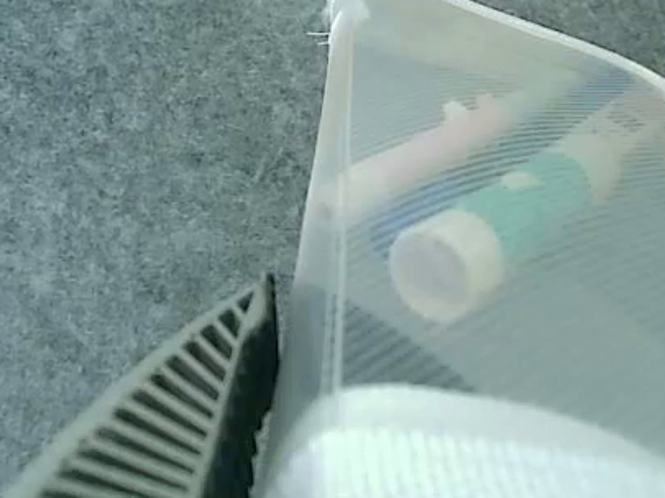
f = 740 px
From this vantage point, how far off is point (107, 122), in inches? 9.4 inches
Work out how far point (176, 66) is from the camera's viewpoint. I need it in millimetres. 241 millimetres
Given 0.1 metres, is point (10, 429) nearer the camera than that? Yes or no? No
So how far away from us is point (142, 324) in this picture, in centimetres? 24.0 centimetres
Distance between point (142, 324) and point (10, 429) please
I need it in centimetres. 5.1 centimetres
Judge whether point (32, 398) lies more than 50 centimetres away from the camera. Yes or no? No
